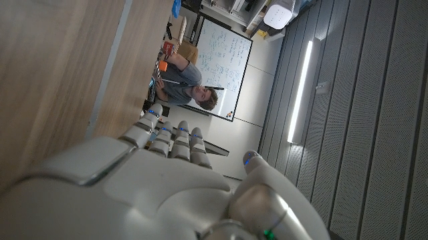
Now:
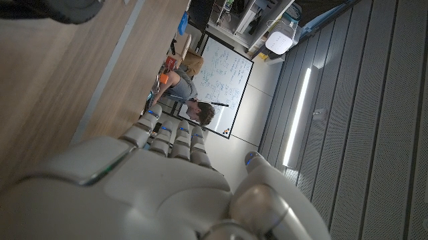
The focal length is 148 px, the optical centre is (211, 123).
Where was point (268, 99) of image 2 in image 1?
[270, 78]
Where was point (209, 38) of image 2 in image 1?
[205, 20]
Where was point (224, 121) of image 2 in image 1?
[227, 105]
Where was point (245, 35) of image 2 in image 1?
[241, 12]
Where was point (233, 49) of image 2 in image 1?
[231, 29]
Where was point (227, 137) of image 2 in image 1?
[231, 120]
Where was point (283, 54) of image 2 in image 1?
[283, 28]
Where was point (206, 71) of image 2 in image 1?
[205, 54]
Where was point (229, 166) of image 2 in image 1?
[234, 148]
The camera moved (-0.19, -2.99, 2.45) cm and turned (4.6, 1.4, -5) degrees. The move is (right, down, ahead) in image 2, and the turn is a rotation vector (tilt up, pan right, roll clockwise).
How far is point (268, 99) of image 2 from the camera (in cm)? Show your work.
Same point in image 1: (270, 78)
Lens distortion: small
With the camera's turn undone = (270, 78) rotated by (-4.6, -1.4, 5) degrees = (268, 96)
Shift in y = 96 - 99 = -3 px, too small to triangulate
Depth ≈ 258.8 cm
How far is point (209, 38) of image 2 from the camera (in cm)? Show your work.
Same point in image 1: (205, 20)
Lens distortion: small, but non-square pixels can throw off triangulation
Depth ≈ 212.0 cm
